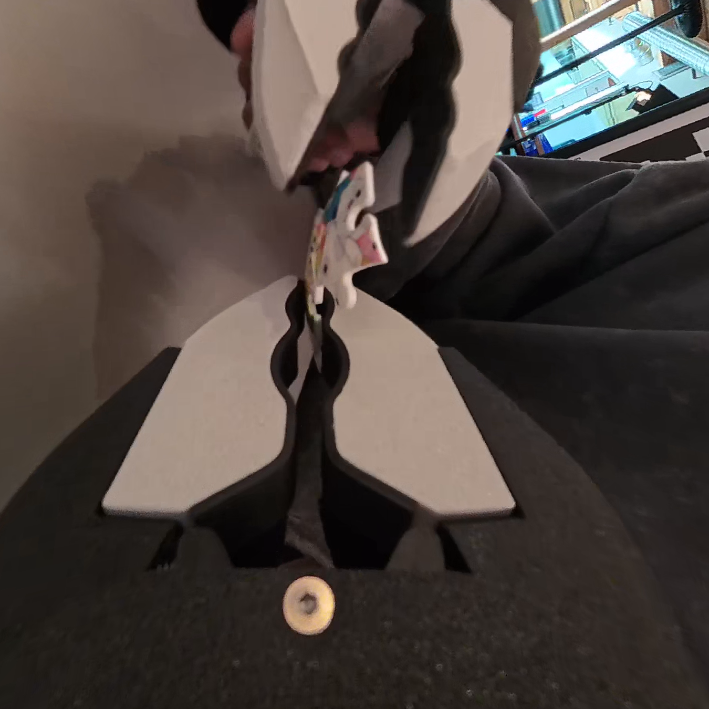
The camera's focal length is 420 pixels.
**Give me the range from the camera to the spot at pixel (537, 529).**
approx. 6.6 cm

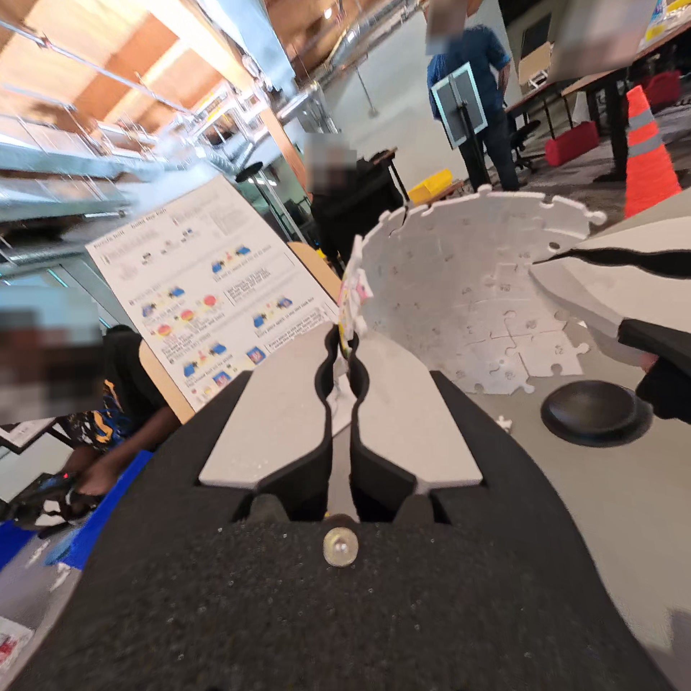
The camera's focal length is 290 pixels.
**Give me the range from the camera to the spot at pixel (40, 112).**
approx. 310.3 cm

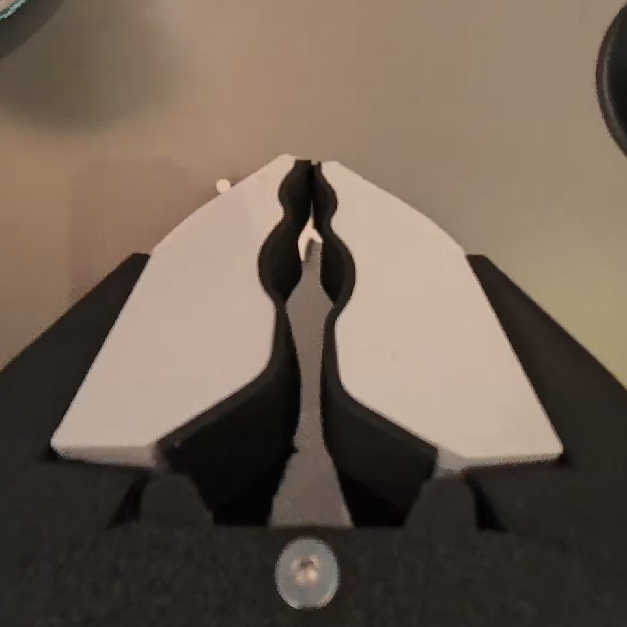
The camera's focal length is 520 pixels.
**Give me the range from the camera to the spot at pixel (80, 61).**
approx. 20.1 cm

